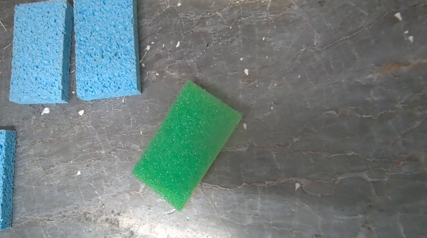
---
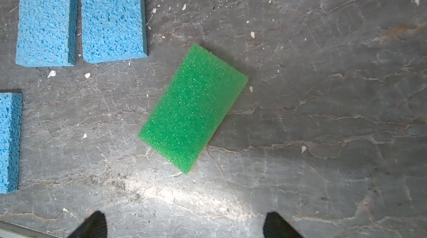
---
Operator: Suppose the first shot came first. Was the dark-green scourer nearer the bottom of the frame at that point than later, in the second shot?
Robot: yes
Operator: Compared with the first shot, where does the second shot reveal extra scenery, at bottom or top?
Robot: bottom
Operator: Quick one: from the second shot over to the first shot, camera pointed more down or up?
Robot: up
